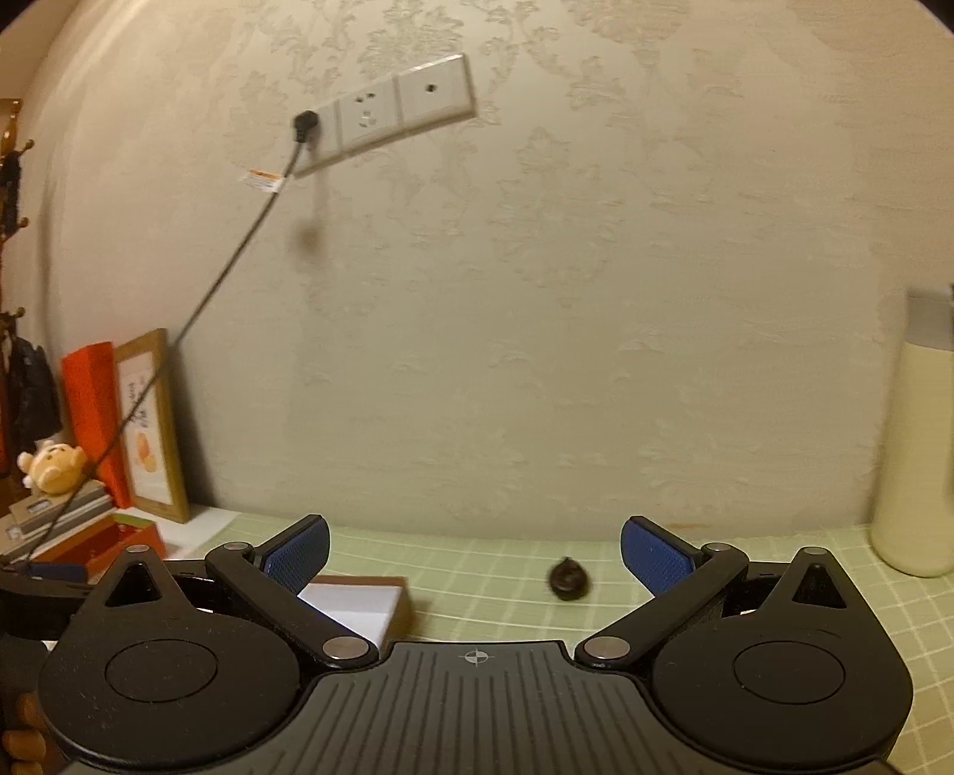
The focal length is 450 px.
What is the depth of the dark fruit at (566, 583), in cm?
40.6
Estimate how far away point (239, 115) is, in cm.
50.8
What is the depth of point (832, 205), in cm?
31.1
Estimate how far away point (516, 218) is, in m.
0.435
